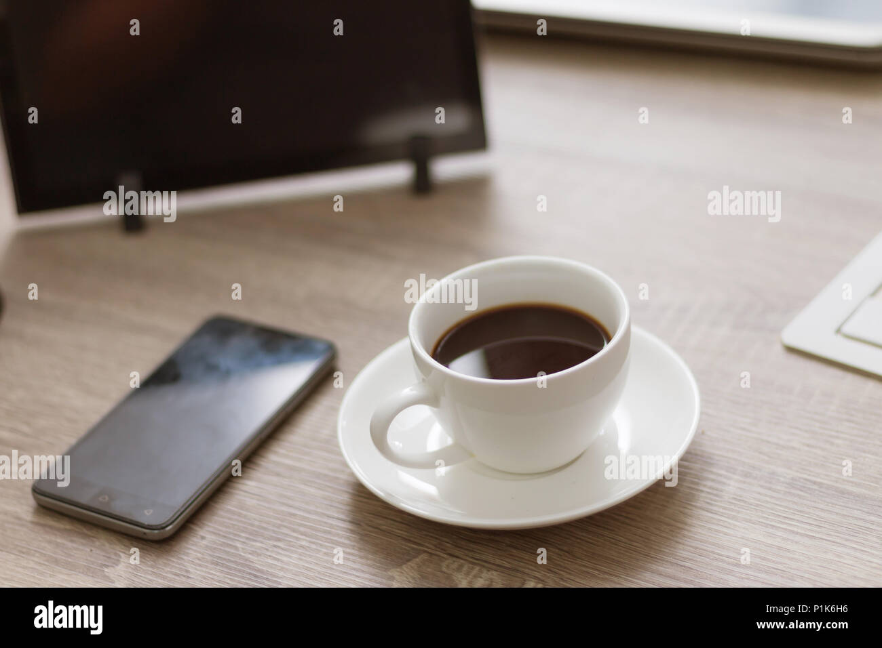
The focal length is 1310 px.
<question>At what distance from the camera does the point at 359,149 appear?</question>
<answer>75 cm</answer>
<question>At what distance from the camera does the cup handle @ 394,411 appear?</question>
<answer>50 cm</answer>
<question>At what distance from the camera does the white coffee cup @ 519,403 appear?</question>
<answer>49 cm</answer>
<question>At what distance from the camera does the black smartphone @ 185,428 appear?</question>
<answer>57 cm</answer>
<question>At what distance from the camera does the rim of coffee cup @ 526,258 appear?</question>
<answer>55 cm</answer>
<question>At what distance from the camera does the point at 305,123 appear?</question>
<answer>74 cm</answer>
